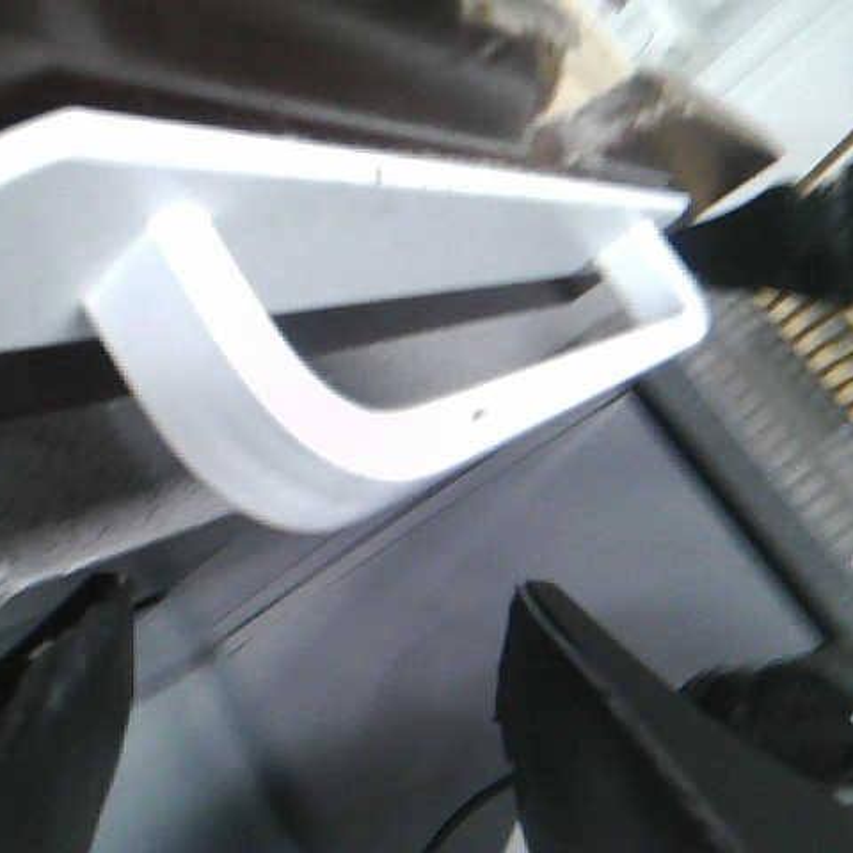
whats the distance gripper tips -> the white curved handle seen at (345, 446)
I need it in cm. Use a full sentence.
The straight-line distance between the gripper tips and the white curved handle seen at (345, 446) is 4.5 cm.

